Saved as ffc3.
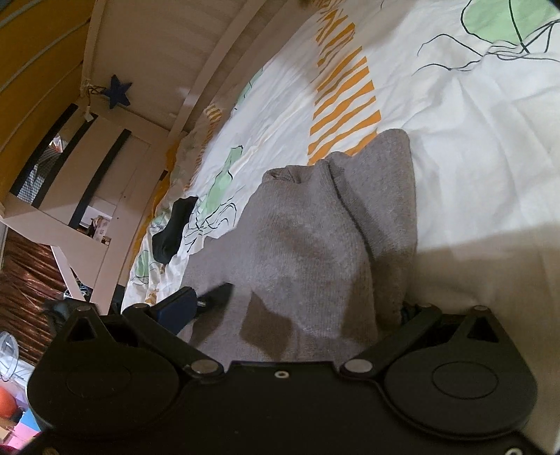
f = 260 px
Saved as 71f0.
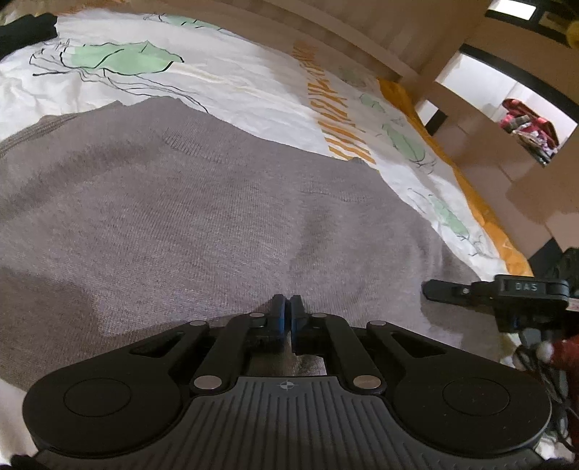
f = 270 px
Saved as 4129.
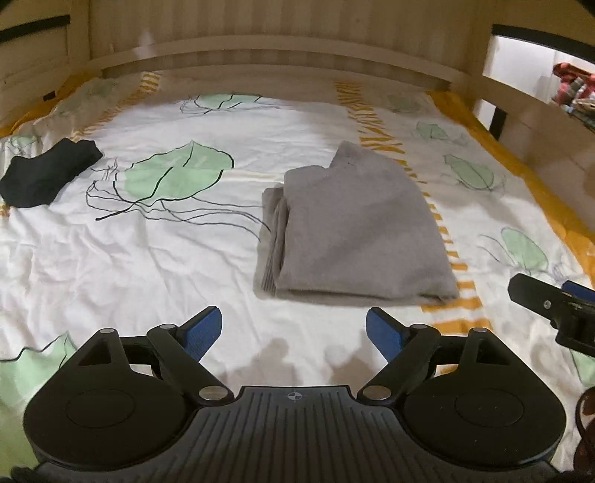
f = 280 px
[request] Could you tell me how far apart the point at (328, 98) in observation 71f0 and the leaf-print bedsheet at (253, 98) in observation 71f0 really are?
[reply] ~251 mm
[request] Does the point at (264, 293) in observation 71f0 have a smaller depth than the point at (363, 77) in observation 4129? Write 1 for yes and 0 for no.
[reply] 1
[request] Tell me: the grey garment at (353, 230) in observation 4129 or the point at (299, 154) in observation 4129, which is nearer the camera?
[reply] The grey garment at (353, 230) in observation 4129
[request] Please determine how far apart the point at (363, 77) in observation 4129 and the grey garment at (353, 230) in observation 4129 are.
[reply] ~1022 mm
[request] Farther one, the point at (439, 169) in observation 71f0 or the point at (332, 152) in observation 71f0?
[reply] The point at (439, 169) in observation 71f0
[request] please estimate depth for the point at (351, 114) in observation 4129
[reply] ~738 mm
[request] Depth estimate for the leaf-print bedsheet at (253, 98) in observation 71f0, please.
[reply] ~373 mm
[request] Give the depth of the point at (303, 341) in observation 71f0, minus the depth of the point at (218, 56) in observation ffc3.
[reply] -936 mm
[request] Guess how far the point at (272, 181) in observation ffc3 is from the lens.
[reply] ~192 mm
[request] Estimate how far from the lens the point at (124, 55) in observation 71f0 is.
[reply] ~291 mm
